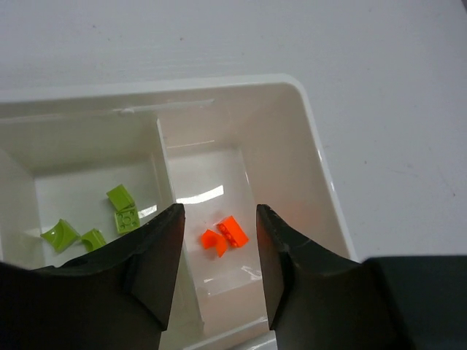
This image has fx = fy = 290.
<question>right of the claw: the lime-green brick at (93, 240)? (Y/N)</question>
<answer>N</answer>
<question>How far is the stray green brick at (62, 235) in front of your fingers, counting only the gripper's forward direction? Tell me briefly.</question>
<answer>Estimated 0.9 centimetres.</answer>
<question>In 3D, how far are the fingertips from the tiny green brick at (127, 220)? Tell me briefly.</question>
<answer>Estimated at 9.0 centimetres.</answer>
